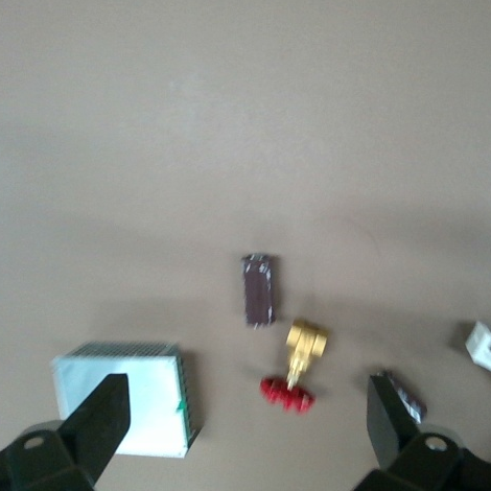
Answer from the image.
(1) What about the white curved clip at <481, 340>, within 0.1 m of the jaw tips?
Solution: no
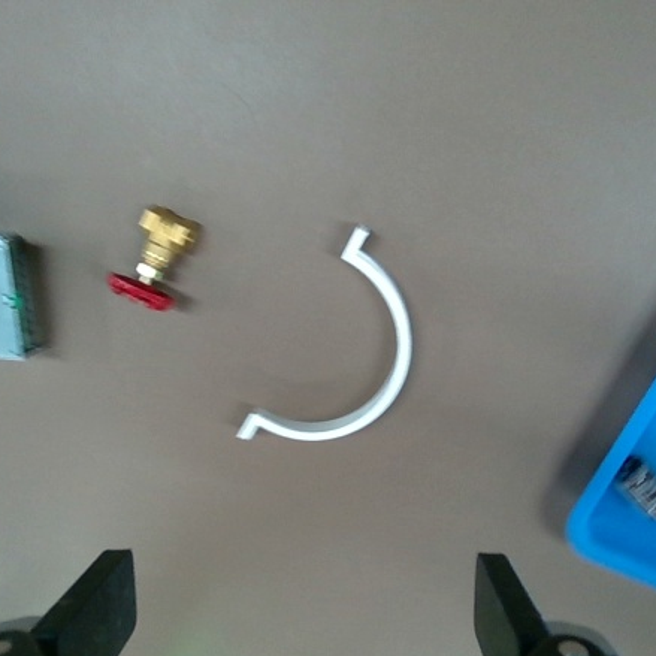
(2) What about the white C-shaped clamp at <330, 429>, within 0.1 m of the jaw tips?
Solution: no
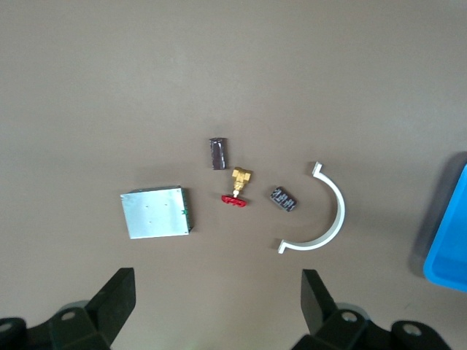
(3) What about the metal box at <156, 211>, within 0.63 m of the jaw tips?
Solution: yes
